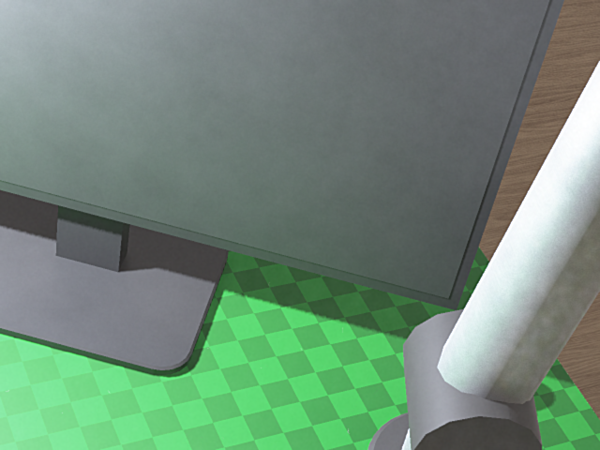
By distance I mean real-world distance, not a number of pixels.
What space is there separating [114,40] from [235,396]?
0.30m

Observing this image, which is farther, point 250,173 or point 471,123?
point 250,173

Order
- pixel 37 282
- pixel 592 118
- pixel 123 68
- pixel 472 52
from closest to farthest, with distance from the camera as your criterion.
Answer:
pixel 592 118 → pixel 472 52 → pixel 123 68 → pixel 37 282

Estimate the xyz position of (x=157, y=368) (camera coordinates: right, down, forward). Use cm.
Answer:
(-11.3, 11.4, 105.2)

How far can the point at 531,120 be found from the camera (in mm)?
2441

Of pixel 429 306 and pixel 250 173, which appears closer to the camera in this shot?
pixel 250 173

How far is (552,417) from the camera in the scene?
1.09 metres

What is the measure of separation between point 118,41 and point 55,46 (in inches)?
1.96

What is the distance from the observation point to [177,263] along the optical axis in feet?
3.73

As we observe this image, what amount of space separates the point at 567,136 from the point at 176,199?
368mm

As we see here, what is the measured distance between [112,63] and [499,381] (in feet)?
1.18

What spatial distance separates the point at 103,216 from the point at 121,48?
0.550 feet

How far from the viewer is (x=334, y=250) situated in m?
1.04

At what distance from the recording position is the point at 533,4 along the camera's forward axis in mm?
861

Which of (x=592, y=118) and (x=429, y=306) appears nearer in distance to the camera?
(x=592, y=118)

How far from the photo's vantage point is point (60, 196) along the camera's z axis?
1.06m

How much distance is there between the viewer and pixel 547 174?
0.79m

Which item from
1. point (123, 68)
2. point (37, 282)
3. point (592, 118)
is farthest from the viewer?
point (37, 282)

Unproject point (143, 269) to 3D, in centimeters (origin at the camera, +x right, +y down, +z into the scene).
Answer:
(-13.3, 3.8, 112.7)

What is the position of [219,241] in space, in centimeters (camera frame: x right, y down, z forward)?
(-6.4, 1.3, 105.8)

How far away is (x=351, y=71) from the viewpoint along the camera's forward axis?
925 millimetres

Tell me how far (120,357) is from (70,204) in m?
0.13

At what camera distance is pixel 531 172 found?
2.33m
